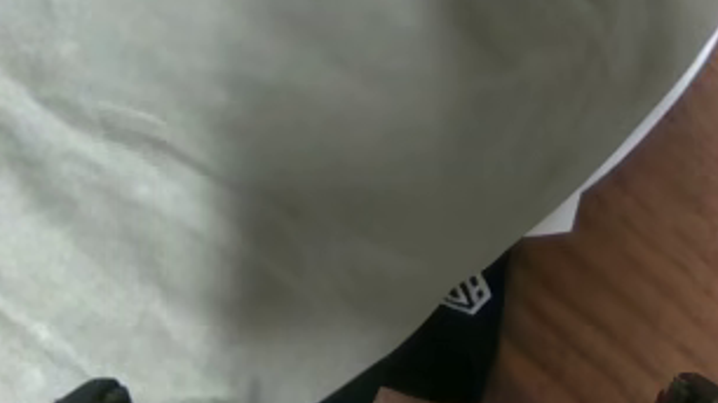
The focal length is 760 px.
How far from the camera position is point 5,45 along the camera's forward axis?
0.563 ft

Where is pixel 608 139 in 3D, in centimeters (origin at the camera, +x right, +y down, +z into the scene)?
(7.4, -1.8, 22.1)

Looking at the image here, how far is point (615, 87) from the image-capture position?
0.218m

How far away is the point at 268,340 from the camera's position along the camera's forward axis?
18.4 cm

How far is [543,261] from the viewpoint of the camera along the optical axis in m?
0.235

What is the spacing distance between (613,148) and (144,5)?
0.138 meters

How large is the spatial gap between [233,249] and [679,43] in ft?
0.498

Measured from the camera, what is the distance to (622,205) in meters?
0.241

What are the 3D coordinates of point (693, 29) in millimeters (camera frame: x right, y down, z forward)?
(106, -55, 233)

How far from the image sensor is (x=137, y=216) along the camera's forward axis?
169mm

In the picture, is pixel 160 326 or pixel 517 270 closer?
pixel 160 326

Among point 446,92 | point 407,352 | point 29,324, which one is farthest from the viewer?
point 407,352

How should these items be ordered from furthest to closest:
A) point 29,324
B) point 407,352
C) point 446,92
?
point 407,352 → point 446,92 → point 29,324

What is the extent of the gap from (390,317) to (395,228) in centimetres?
2.4

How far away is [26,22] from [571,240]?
16.4 cm

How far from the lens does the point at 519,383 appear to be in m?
0.229

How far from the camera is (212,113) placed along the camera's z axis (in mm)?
176

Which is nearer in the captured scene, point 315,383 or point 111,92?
point 111,92

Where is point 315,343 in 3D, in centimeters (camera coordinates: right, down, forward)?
(-1.1, 3.5, 19.2)

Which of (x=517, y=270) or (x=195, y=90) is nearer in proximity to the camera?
(x=195, y=90)

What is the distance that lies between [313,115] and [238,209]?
0.029 m

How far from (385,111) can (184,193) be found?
0.176ft

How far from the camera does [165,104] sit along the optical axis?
17.4cm
